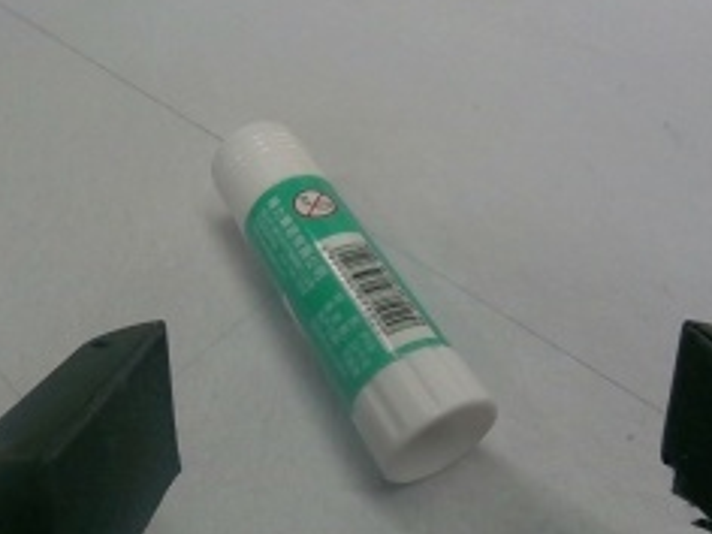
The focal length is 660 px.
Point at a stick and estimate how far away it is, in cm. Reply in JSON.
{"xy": [351, 297], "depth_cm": 13.3}
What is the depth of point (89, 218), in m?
0.191
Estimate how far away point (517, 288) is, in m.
0.163
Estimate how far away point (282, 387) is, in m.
0.152
